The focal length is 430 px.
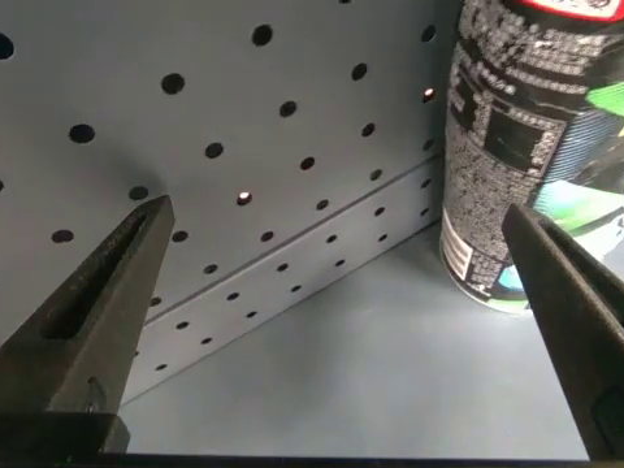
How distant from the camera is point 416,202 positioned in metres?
0.20

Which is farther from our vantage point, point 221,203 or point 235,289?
point 235,289

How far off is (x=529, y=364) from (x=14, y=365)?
194 millimetres

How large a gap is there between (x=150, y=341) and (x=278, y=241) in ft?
0.23

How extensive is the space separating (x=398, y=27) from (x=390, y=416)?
0.513 ft

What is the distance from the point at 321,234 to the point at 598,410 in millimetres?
117

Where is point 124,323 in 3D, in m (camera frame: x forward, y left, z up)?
(0.093, 0.042, -0.020)

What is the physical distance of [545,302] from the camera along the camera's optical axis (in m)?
0.10

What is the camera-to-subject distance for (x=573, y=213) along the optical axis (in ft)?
0.48

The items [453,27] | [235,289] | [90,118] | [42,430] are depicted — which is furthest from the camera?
[235,289]

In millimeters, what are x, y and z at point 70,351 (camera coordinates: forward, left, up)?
(75, 43, -21)

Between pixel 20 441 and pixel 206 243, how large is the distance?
96 mm

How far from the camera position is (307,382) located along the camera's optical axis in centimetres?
20.1

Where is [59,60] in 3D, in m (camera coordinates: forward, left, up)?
(0.087, 0.053, 0.036)

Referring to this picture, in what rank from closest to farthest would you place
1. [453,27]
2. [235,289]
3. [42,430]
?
[42,430]
[453,27]
[235,289]

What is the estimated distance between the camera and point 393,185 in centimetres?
18.4

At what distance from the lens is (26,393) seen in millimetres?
67

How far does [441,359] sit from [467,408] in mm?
23

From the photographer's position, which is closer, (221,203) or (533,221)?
(533,221)

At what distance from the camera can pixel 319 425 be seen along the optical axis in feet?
0.63

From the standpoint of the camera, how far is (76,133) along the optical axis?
100 millimetres

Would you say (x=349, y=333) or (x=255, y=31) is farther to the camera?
(x=349, y=333)

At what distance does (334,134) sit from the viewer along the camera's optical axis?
0.473 feet
